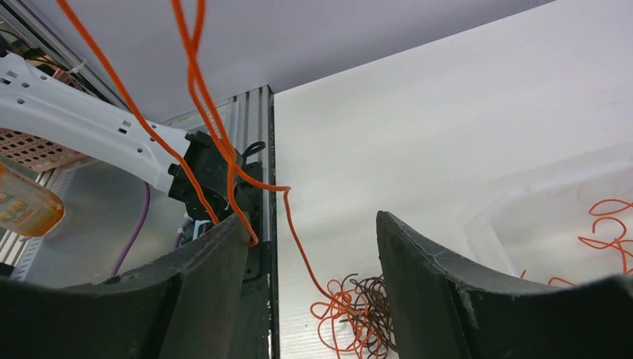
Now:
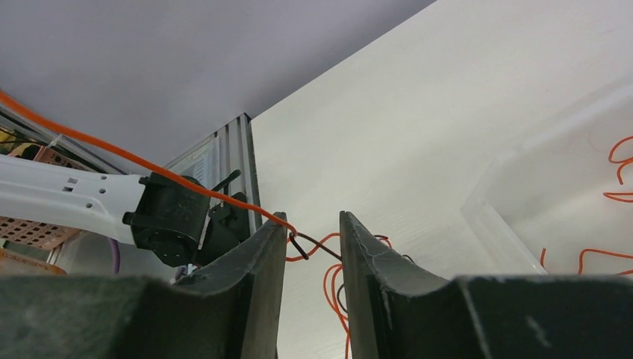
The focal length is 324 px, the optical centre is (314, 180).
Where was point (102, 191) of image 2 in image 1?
[152, 140]
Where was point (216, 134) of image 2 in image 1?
[235, 98]
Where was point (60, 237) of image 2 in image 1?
[53, 162]
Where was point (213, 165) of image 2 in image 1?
[230, 129]
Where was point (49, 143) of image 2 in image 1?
[70, 69]
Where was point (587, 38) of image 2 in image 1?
[594, 103]
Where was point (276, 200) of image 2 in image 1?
[291, 178]
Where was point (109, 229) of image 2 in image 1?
[152, 176]
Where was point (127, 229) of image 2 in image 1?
[169, 179]
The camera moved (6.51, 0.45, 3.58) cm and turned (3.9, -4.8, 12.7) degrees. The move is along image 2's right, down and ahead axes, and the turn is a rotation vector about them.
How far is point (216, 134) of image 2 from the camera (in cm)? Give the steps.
Match in image 1: (235, 98)
Lens distortion: small
Without the rotation = (235, 98) rotated by (-3.9, 4.8, -12.7) degrees = (251, 138)
Parallax in x = 251 - 216 = 35 px
Pixels from centre = 251 - 314 = -63 px
Depth = (focal length * move right - pixels from centre * move ahead) / parallax = (324 * 6.51 - (-63) * 3.58) / 35 = (2109.24 - (-225.54)) / 35 = 2334.78 / 35 = 66.7 cm
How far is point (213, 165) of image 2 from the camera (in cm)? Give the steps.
Match in image 1: (230, 129)
Lens distortion: small
Without the rotation = (230, 129) rotated by (-3.9, 4.8, -12.7) degrees = (252, 168)
Parallax in x = 252 - 213 = 39 px
Pixels from centre = 252 - 314 = -62 px
Depth = (focal length * move right - pixels from centre * move ahead) / parallax = (324 * 6.51 - (-62) * 3.58) / 39 = (2109.24 - (-221.96)) / 39 = 2331.2 / 39 = 59.8 cm
